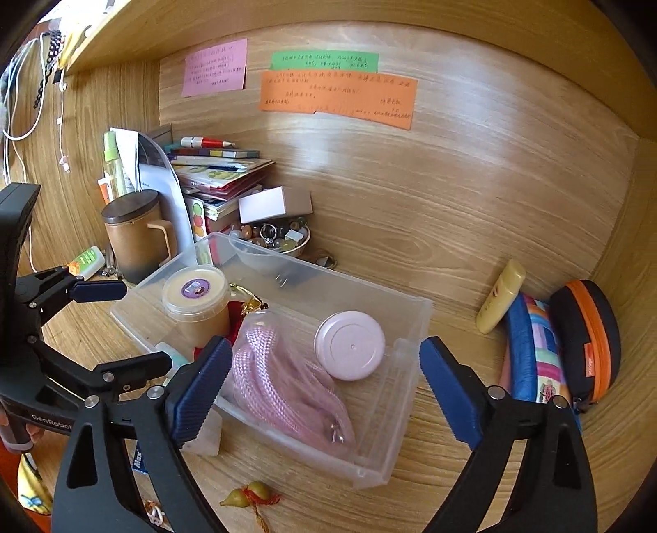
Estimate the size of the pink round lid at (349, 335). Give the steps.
Real size ~ 6.0 cm
Endpoints: (349, 310), (349, 380)
Size in the image = 380 - 310 = 70 px
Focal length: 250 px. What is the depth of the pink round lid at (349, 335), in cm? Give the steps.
Distance from the camera = focal length * real size / size in the image = 250 * 6.0 / 70 = 21.4 cm
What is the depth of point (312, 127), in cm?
29.0
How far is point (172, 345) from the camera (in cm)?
23.6
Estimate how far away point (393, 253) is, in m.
0.34
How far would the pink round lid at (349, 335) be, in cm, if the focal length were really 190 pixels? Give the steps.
Distance from the camera = focal length * real size / size in the image = 190 * 6.0 / 70 = 16.3 cm
